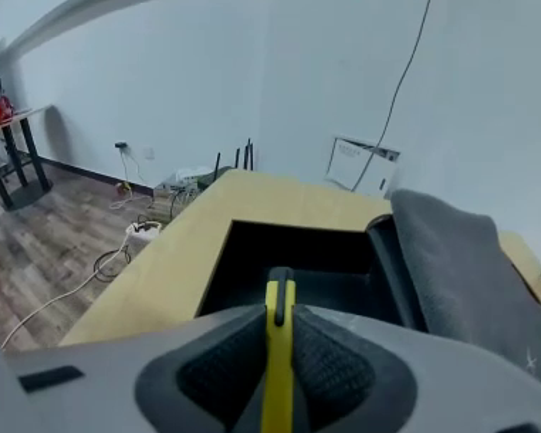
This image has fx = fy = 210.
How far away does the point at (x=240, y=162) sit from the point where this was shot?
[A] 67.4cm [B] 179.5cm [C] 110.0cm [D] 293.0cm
[C]
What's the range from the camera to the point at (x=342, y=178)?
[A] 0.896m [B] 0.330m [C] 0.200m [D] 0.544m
[A]
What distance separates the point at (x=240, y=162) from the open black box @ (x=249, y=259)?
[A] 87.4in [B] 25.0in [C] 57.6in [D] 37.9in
[D]
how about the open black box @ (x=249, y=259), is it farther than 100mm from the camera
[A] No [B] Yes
[B]
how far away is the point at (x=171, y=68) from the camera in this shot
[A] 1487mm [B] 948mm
[B]
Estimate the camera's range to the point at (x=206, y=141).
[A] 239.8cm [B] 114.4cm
[B]
